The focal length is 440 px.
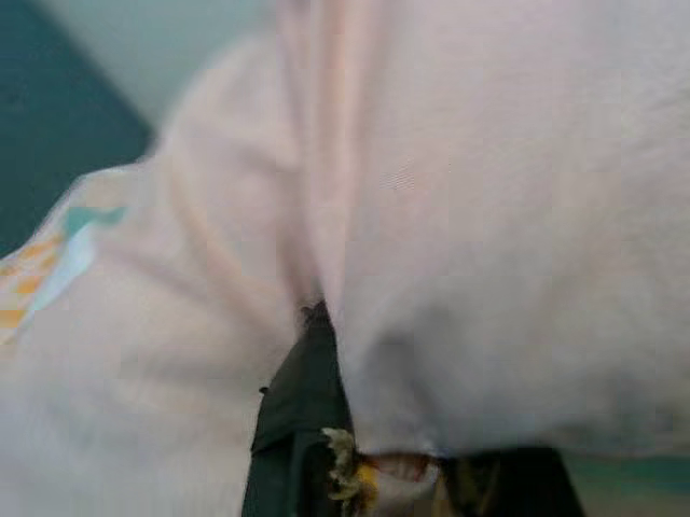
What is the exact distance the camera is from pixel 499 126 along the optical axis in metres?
0.06

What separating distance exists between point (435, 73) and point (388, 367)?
0.05m

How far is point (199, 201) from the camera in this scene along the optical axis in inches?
4.48

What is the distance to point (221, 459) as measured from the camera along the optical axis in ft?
0.29

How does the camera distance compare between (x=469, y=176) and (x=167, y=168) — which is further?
(x=167, y=168)

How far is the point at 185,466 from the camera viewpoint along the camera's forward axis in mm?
87

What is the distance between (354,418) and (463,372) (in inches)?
0.76

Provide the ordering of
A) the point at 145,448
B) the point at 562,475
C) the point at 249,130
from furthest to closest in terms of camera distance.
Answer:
the point at 249,130, the point at 145,448, the point at 562,475

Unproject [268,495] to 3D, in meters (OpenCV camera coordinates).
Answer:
(-0.011, 0.035, 0.063)

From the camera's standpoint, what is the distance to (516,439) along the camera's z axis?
0.06 meters

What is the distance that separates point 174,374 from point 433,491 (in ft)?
0.19

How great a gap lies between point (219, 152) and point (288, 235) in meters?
0.03

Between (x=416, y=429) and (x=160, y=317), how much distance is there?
0.208 ft

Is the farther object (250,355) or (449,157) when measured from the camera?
(250,355)

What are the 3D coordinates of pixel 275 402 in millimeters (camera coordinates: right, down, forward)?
(-12, 24, 70)

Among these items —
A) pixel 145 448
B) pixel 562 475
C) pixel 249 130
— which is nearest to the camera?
pixel 562 475

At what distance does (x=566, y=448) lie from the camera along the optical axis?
64 mm

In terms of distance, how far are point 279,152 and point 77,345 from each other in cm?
6.7

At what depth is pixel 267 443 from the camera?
66 mm

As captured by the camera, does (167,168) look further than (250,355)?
Yes

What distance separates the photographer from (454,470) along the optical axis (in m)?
0.07

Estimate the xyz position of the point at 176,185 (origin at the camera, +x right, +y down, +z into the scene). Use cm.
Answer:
(-4.7, -1.8, 11.9)

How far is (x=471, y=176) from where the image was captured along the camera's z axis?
6.1 centimetres
